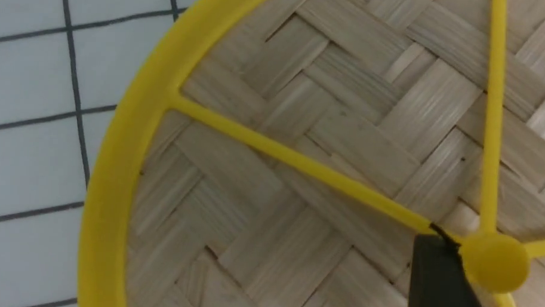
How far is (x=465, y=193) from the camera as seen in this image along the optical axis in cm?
13.7

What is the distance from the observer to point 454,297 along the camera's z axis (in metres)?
0.090

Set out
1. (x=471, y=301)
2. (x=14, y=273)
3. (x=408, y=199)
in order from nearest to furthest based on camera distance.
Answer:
(x=471, y=301) → (x=408, y=199) → (x=14, y=273)

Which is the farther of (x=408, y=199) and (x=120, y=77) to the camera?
(x=120, y=77)

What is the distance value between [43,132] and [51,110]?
1.0 cm

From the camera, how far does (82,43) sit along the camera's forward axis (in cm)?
25.2

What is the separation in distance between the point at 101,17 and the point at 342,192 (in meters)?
0.166

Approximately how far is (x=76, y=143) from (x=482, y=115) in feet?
0.584

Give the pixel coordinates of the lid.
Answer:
(342, 115)

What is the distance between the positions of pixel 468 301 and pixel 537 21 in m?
0.092

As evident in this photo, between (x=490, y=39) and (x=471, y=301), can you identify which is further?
(x=490, y=39)

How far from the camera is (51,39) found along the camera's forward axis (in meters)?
0.252

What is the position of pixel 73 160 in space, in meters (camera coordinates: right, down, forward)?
(-0.088, 0.003, 0.246)

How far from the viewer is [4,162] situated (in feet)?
0.807

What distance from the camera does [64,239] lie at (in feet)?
0.793

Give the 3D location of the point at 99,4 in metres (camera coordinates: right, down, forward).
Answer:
(-0.079, -0.069, 0.254)

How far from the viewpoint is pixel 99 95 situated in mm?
249

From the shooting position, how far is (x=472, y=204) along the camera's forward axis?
137mm
